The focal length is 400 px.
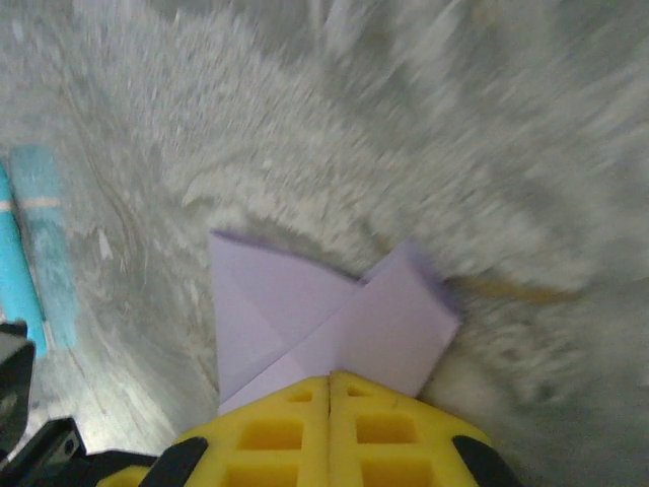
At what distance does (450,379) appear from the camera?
0.073 metres

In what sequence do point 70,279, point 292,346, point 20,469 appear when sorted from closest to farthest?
point 292,346 < point 20,469 < point 70,279

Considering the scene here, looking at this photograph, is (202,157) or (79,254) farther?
(79,254)

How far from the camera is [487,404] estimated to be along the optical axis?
2.68 inches

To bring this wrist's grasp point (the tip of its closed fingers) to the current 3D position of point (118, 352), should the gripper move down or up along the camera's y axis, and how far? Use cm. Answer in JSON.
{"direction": "down", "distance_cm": 3.2}

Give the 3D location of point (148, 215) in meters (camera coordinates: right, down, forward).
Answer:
(-0.073, -0.012, 0.163)

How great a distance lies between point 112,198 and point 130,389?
4.69 inches

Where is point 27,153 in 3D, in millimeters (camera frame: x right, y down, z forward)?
(-253, -77, 332)

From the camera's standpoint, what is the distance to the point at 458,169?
0.064 m

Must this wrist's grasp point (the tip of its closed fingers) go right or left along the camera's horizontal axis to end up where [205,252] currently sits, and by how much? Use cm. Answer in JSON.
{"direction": "left", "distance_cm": 4.1}

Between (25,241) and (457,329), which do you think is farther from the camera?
(25,241)

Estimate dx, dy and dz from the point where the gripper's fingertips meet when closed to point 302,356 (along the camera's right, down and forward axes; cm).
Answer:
(-0.7, -0.7, 0.8)

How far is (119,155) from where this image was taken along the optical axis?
17.5 centimetres

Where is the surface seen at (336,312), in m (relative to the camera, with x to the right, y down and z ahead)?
(0.002, 0.016, 0.089)

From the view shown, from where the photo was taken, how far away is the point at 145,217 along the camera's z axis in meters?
0.166

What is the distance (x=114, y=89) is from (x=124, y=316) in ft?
0.388

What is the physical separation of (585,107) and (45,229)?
40.2cm

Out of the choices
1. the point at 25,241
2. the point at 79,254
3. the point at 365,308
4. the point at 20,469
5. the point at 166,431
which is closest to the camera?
the point at 365,308

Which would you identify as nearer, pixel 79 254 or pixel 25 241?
pixel 79 254

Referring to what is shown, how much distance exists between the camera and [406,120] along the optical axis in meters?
0.069

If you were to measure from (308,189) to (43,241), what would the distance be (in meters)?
0.374

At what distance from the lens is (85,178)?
0.220 m

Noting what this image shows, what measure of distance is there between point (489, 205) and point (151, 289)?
0.157 meters

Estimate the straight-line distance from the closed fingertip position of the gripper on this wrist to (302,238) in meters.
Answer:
0.037

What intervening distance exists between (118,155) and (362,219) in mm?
143

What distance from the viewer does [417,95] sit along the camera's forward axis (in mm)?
66

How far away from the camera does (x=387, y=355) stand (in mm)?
80
